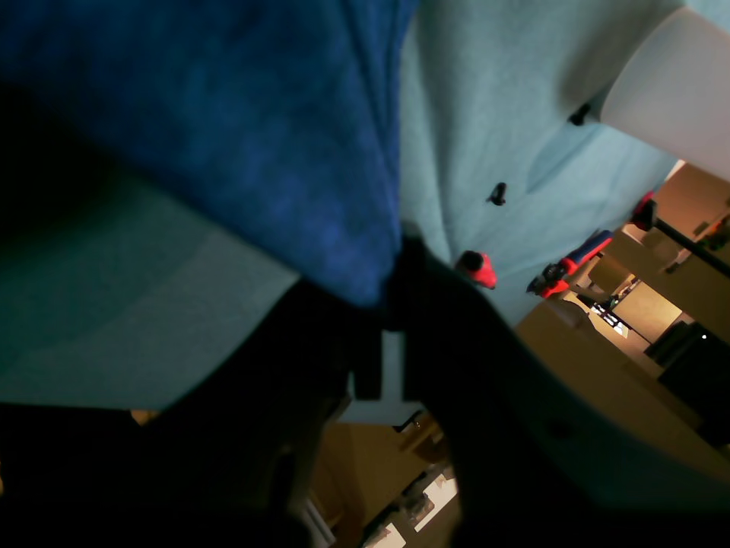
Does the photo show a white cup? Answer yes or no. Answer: yes
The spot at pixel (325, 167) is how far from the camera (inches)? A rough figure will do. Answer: Somewhere near 3 in.
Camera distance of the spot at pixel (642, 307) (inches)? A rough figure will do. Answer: The spot at pixel (642, 307) sits about 148 in away.
